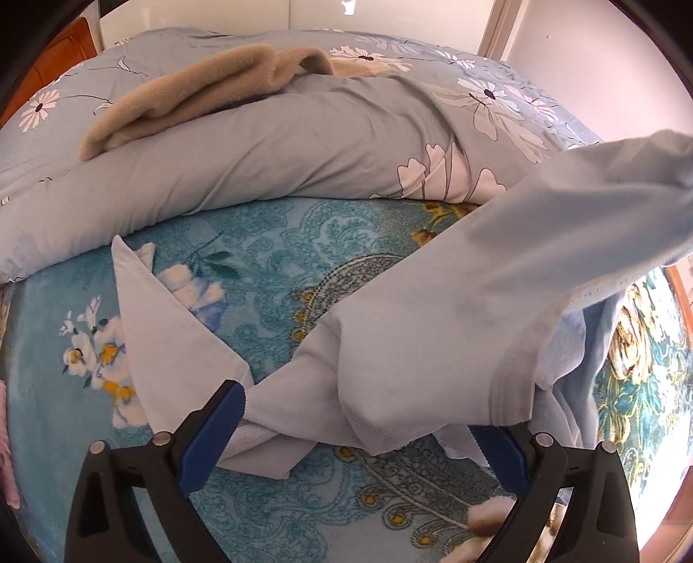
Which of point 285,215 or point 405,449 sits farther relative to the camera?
point 285,215

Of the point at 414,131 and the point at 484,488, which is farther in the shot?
the point at 414,131

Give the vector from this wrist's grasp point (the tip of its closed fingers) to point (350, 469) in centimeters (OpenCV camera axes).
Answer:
(0.0, 8.5, 3.7)

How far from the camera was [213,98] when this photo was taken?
8.68 inches

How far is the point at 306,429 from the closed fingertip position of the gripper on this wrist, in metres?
0.045

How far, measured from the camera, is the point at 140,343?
0.182 m

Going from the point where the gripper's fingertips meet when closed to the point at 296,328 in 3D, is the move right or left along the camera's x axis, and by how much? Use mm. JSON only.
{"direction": "left", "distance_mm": 42}

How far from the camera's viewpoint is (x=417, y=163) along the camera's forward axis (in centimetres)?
22.9

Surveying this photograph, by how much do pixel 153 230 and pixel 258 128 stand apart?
0.509 ft

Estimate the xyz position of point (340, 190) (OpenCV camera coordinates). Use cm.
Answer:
(-1.0, -10.6, 23.4)

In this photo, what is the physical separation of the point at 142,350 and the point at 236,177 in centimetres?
17.6

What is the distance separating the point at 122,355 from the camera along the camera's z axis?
180 millimetres

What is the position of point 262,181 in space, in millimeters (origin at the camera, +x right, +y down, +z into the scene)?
(-79, -110, 214)

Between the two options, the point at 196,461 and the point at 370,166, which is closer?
the point at 196,461

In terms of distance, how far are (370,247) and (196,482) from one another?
0.707ft

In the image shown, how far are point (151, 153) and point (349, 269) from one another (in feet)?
0.876

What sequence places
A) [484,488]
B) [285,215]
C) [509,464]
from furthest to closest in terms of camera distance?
[285,215] → [484,488] → [509,464]

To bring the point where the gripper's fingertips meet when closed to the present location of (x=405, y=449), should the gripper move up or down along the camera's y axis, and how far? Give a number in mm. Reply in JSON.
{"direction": "down", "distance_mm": 73}

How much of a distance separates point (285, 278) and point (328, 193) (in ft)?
0.299

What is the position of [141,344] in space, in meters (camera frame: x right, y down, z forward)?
(-0.184, 0.035, 0.182)

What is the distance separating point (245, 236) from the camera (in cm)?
23.2

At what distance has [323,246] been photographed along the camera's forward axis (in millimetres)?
233

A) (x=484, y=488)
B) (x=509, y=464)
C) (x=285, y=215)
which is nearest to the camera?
(x=509, y=464)

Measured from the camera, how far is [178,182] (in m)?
0.200

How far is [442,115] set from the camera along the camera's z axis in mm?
269

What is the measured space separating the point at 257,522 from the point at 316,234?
0.818ft

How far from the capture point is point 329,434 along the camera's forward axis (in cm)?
14.4
